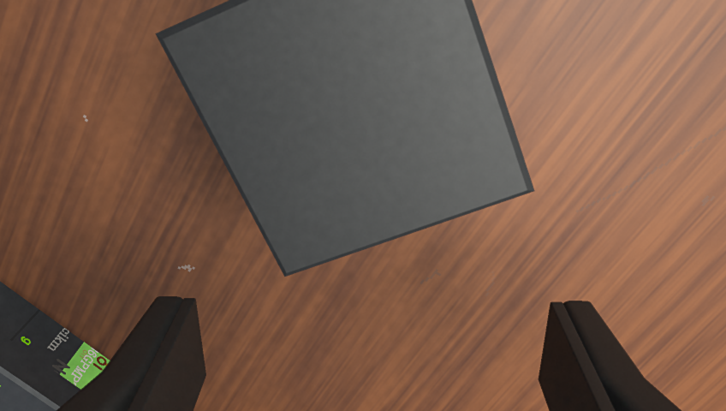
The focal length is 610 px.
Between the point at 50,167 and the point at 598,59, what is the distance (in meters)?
0.128

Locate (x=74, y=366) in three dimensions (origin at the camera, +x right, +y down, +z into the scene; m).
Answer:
(-0.075, 0.042, 0.159)

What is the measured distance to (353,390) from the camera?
6.69 inches

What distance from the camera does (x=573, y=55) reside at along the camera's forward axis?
13.0 cm

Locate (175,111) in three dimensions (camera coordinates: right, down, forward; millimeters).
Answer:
(-43, -21, 139)

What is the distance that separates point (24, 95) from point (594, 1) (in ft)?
0.415

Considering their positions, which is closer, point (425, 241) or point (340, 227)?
point (340, 227)

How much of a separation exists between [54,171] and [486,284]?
109 mm

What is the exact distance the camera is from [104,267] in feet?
0.517

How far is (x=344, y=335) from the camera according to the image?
162 mm

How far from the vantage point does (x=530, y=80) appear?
0.132 meters

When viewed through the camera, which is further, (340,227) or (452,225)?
(452,225)

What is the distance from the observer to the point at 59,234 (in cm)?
15.4

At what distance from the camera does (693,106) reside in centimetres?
13.3

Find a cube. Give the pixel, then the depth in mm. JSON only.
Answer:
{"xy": [349, 117], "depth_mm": 92}

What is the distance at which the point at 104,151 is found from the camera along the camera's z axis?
0.144m

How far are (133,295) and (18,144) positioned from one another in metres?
0.047
